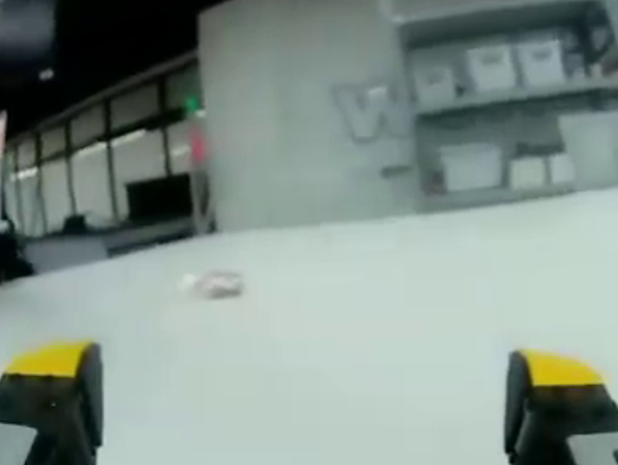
[INFO] 3D dist the spot at pixel (318, 104) to the spot at pixel (234, 158): 0.9 m
[INFO] real distance the spot at pixel (172, 92) to the spot at pixel (236, 185): 1.8 m
[INFO] the spot at pixel (36, 170) compared to the spot at pixel (236, 185), nearer: the spot at pixel (236, 185)
